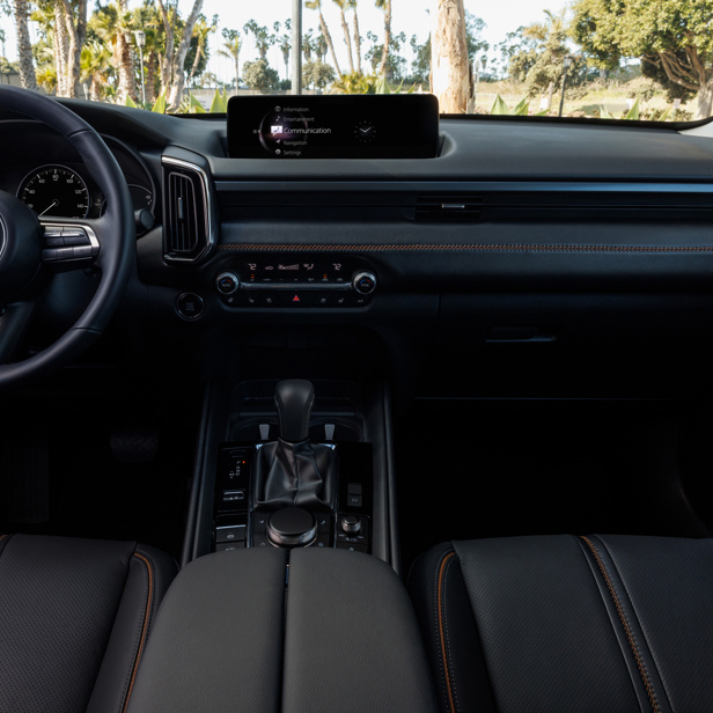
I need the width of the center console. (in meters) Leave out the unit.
0.227
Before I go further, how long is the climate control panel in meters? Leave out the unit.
0.219
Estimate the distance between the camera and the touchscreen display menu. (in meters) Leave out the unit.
1.097
